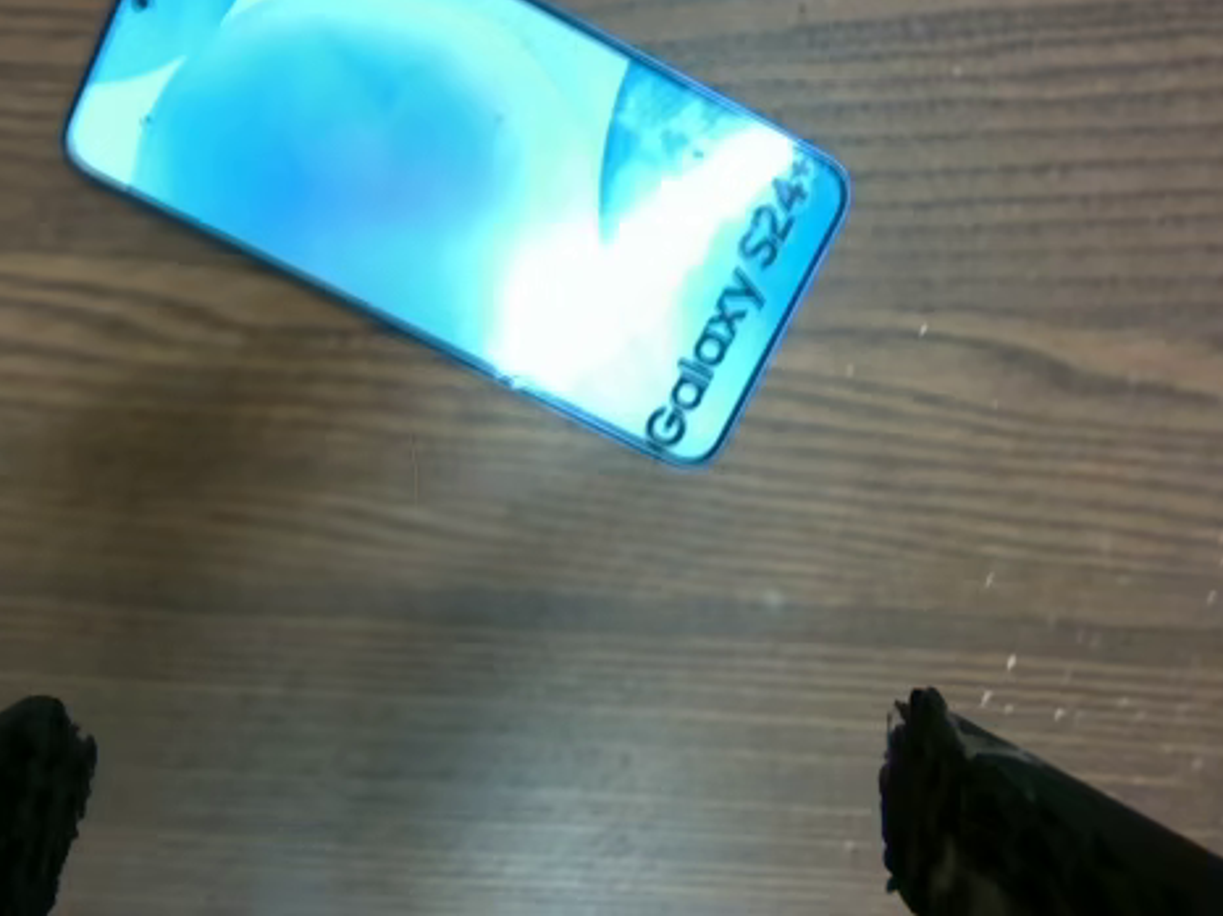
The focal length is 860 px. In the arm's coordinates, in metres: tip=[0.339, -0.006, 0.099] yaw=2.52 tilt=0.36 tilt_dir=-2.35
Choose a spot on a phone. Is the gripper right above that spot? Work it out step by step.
Phone: at (384, 124)
Where the gripper would land: (466, 540)
Gap right in the image: about -0.019 m
Gap up in the image: about 0.091 m
Image right, in the arm's axes = (cos(yaw), sin(yaw)) = (cos(2.52), sin(2.52)) = (-0.813, 0.582)
Image up, in the arm's axes = (-sin(yaw), cos(yaw)) = (-0.582, -0.813)
Move = gap right * image right + gap up * image up = -0.019 * (-0.813, 0.582) + 0.091 * (-0.582, -0.813) = (-0.038, -0.085) m
Target = tip + move = (0.339, -0.006) + (-0.038, -0.085) = (0.301, -0.091) m
Length of the move = sqrt((-0.038)^2 + (-0.085)^2) = 0.093 m
Lined up (within 0.02 m)? 0.093 >= 0.02, so no
